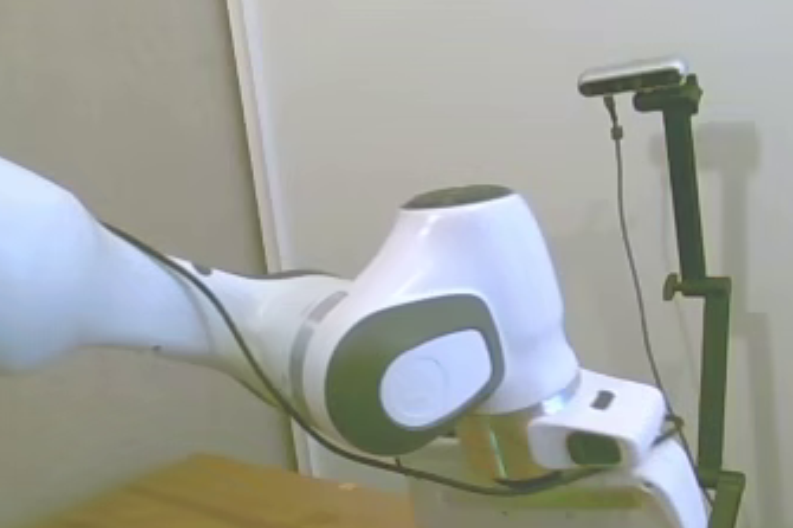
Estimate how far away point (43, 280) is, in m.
0.420
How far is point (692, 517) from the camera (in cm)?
57.1
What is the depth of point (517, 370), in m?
0.564
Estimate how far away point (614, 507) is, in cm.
59.3
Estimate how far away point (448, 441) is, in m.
0.656
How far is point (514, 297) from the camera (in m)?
0.548
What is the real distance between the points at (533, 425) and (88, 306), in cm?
27.1
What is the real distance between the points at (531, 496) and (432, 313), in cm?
17.6
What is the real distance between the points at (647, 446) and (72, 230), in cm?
34.4
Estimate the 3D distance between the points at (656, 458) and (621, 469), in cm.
2.2
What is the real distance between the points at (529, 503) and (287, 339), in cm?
20.0
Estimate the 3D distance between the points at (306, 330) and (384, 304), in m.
0.052
